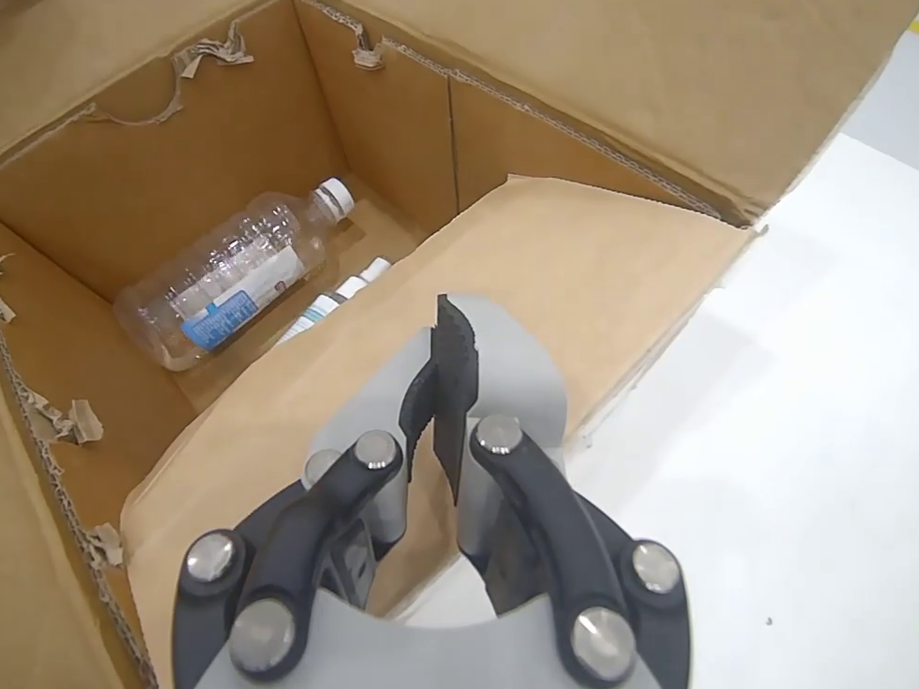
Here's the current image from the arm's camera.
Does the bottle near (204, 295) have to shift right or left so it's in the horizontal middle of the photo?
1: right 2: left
1: right
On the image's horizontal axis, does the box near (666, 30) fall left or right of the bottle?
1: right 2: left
1: right
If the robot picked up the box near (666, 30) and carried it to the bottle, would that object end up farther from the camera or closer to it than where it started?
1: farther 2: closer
1: farther
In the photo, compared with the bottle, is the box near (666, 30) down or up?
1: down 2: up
2: up
